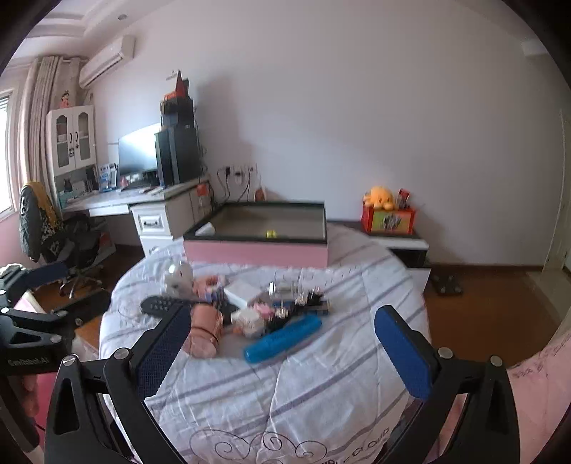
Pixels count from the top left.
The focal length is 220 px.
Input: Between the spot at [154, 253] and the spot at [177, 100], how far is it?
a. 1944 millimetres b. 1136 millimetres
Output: b
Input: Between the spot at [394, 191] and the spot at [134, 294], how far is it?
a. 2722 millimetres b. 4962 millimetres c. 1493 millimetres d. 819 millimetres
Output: c
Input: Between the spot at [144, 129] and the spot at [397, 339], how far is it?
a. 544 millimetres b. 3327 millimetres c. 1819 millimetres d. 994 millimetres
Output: c
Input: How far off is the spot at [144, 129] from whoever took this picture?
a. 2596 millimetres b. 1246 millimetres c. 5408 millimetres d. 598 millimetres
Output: b
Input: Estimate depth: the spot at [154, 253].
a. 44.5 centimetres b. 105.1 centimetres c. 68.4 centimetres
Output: a
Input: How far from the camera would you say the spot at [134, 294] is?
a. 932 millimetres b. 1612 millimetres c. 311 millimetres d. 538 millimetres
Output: c
